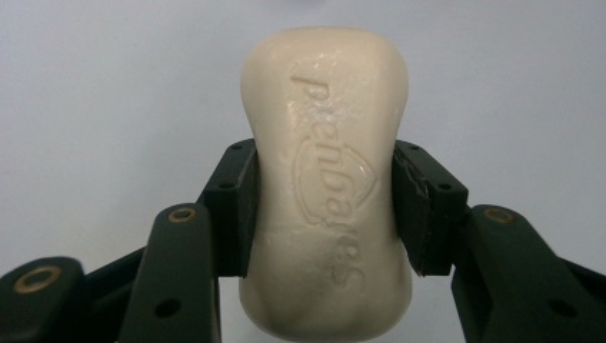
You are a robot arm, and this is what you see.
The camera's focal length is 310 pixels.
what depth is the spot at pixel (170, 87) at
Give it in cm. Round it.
21 centimeters

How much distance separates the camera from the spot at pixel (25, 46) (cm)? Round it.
22 centimeters

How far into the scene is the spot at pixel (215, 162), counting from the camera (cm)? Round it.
20 centimeters

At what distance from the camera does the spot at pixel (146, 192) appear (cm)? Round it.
20 centimeters

